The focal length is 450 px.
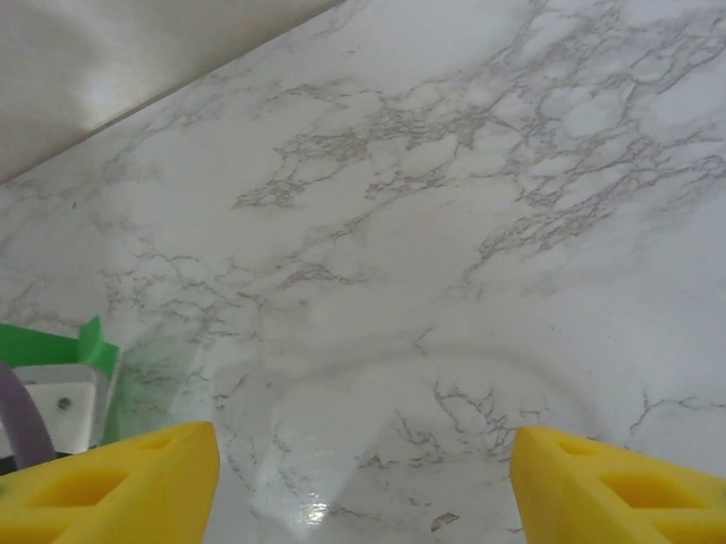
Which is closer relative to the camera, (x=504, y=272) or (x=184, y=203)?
(x=504, y=272)

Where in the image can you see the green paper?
(45, 340)

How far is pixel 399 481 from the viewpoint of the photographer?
0.731 ft

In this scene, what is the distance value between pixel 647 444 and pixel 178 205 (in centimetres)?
36.4

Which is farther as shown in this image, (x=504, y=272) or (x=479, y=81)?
(x=479, y=81)

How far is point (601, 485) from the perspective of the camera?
0.07m

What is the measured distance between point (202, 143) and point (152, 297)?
0.14m

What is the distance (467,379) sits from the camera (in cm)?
22.6

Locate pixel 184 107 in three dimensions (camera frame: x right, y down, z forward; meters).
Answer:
(-0.174, -0.164, 0.432)

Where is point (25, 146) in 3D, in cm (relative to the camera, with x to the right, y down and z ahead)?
(-39.1, -15.0, 51.3)

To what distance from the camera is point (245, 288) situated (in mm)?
314

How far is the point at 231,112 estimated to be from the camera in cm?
39.4

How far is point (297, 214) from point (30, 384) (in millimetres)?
181

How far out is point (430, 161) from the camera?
28.2 cm

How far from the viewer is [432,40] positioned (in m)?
0.32

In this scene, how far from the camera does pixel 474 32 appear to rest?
302 millimetres

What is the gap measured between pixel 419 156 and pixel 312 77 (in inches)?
5.39
